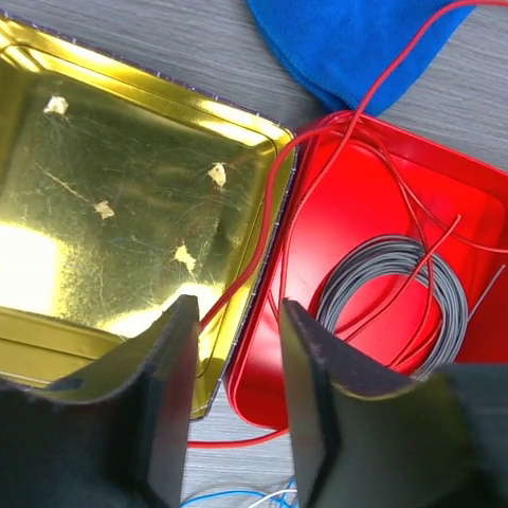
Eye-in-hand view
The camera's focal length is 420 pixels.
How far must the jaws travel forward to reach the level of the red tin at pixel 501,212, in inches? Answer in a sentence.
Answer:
The axial distance from the jaws to the red tin at pixel 501,212 is 5.4 inches.
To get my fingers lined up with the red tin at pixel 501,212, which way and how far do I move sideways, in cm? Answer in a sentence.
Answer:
The sideways correction needed to align the end effector with the red tin at pixel 501,212 is 19.3 centimeters to the right.
